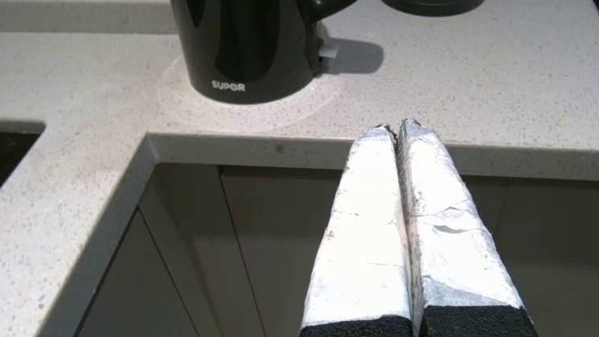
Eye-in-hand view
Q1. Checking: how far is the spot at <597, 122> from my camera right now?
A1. 18.2 inches

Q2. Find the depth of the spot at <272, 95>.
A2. 20.3 inches

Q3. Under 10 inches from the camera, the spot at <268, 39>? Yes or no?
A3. no

